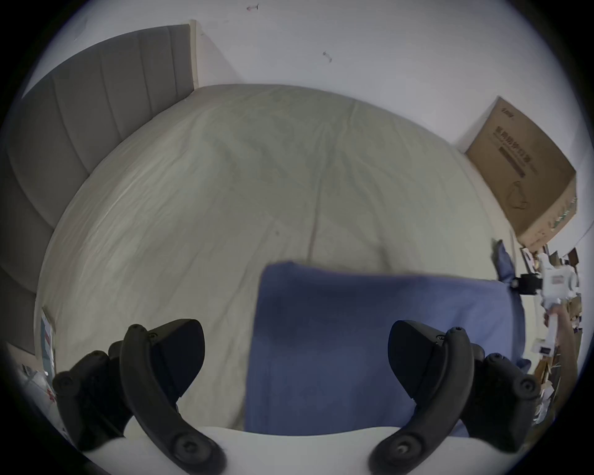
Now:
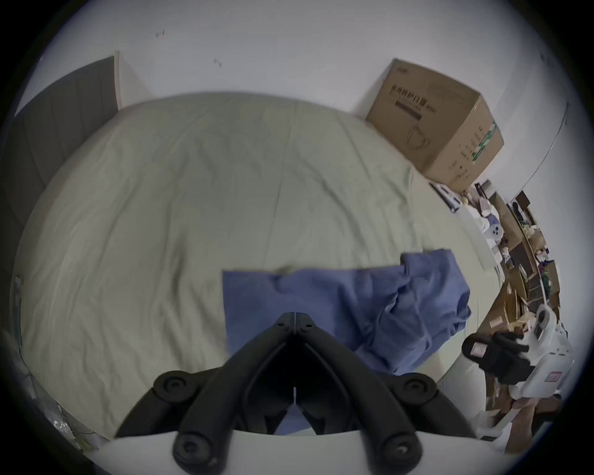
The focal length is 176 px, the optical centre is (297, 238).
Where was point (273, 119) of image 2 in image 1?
[419, 158]
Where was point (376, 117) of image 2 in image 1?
[476, 156]
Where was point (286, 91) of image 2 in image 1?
[400, 109]
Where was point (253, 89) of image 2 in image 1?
[364, 98]
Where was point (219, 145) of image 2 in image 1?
[400, 202]
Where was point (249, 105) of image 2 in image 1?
[379, 124]
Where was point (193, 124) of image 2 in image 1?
[339, 143]
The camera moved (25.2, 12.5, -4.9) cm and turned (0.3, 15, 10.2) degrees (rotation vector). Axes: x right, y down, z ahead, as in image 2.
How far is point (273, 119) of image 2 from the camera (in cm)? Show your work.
In image 1: (419, 158)
Lens distortion: too large to triangulate
Estimated depth ≈ 47.5 cm
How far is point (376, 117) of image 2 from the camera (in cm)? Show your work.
In image 1: (476, 156)
Lens distortion: too large to triangulate
Estimated depth ≈ 83.5 cm
